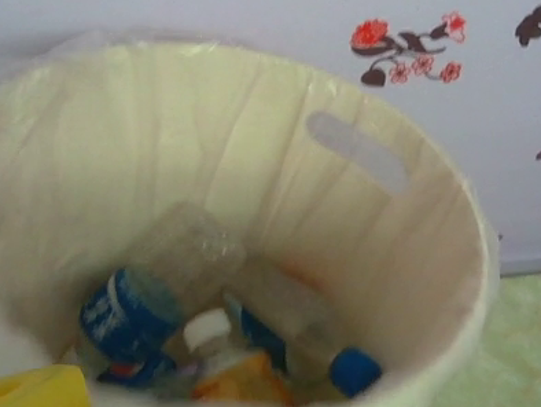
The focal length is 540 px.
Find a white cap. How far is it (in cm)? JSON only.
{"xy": [206, 326], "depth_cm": 36.8}
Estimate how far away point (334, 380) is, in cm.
36.8
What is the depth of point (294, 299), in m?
0.410
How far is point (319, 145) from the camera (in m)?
0.398
